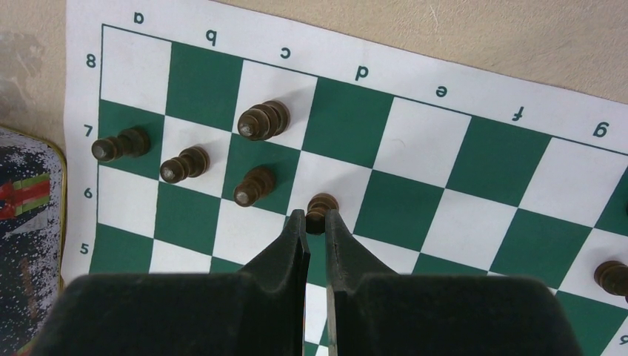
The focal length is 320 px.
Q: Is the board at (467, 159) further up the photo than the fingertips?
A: yes
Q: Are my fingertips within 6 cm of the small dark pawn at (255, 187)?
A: yes
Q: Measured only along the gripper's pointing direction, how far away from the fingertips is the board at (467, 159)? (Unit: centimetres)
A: 2.4
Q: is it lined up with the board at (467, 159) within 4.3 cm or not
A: no
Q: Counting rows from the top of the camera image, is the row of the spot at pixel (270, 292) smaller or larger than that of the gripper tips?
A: larger
